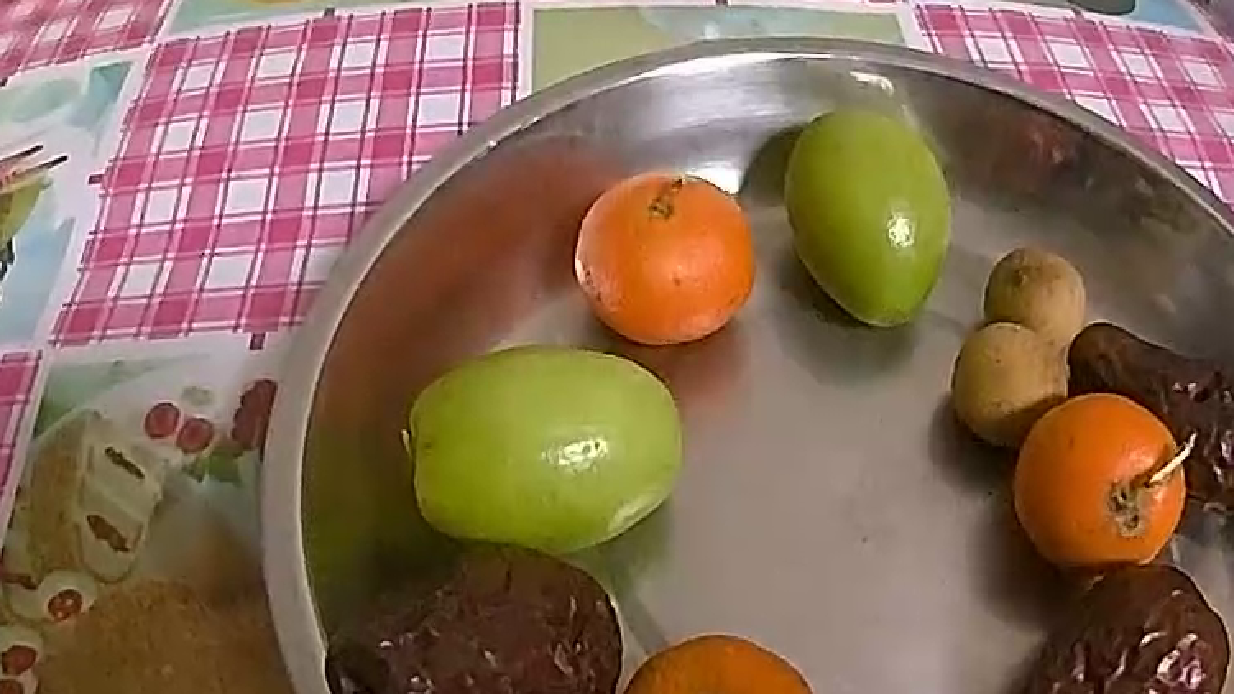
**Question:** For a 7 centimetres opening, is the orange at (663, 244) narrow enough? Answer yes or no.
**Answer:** yes

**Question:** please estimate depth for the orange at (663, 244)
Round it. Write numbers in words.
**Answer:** twenty centimetres

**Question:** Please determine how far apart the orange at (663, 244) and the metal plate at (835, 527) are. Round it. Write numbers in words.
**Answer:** seven centimetres

